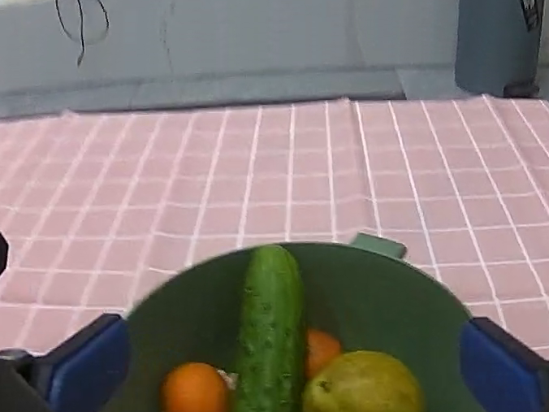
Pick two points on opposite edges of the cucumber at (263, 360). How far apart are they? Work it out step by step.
Real span ≈ 3.7 cm
Edge pixels: (237, 358), (305, 364)
Apparent span = √((305 - 237)² + (364 - 358)²) = 68 px
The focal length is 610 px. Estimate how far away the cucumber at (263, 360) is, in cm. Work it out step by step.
Depth = focal length · real span / apparent span = 610 · 3.7 / 68 = 33.2 cm
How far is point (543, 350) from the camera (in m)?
0.383
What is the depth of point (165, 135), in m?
0.682
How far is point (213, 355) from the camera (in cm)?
36.7
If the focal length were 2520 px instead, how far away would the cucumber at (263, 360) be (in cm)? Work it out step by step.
Depth = focal length · real span / apparent span = 2520 · 3.7 / 68 = 137.1 cm
